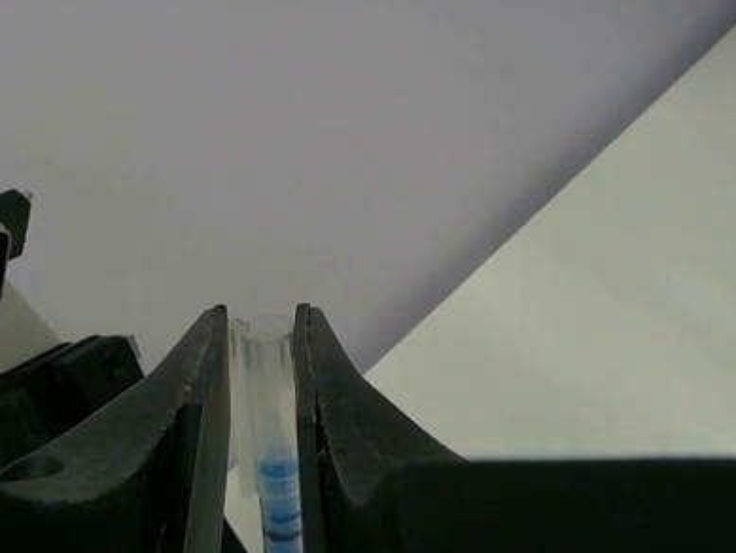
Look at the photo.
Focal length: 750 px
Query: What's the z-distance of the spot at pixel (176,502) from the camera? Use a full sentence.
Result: The camera is separated from the spot at pixel (176,502) by 77 mm.
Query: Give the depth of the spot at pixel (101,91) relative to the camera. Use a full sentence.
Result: Relative to the camera, the spot at pixel (101,91) sits at a depth of 542 mm.
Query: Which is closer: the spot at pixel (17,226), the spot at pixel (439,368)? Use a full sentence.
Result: Between the spot at pixel (17,226) and the spot at pixel (439,368), the one more in the foreground is the spot at pixel (17,226).
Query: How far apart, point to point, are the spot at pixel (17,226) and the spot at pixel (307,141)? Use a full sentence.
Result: A string stretched from the spot at pixel (17,226) to the spot at pixel (307,141) would measure 416 mm.
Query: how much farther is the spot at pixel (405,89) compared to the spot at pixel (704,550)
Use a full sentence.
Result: Subtracting the depth of the spot at pixel (704,550) from that of the spot at pixel (405,89) gives 581 mm.
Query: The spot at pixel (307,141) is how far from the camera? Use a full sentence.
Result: Relative to the camera, the spot at pixel (307,141) sits at a depth of 609 mm.
